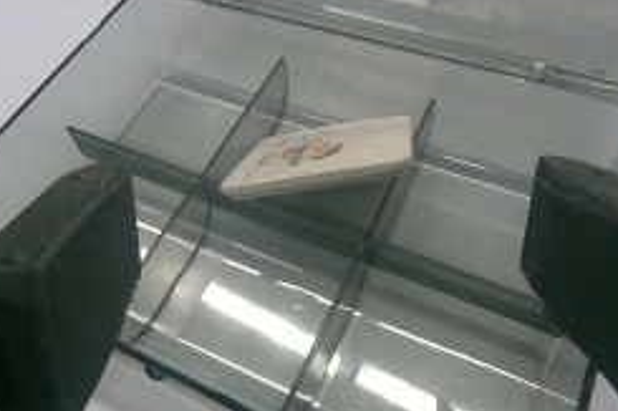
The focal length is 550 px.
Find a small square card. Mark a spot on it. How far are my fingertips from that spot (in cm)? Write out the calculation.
Where the fingertips would meet: at (335, 228), depth ≈ 11.2 cm
Small square card: at (356, 152), depth ≈ 16.3 cm
Forward = object depth − fingertip depth = 16.3 − 11.2 = 5.1 cm
Right of the fingertips ≈ 1.1 cm
Down from the fingertips ≈ -2.0 cm
Distance = √(forward² + right² + down²) = √(5.1² + 1.1² + (-2.0)²) = 5.6 cm
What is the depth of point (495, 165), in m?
0.196
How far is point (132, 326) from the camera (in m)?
0.180
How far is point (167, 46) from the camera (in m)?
0.233
